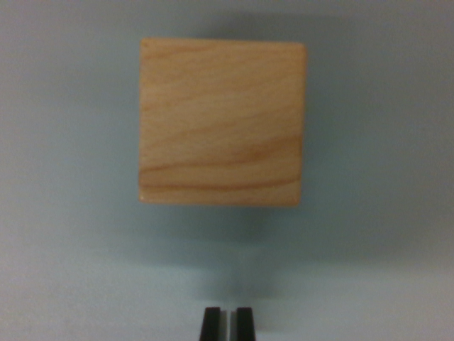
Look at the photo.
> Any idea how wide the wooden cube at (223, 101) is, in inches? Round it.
2 inches
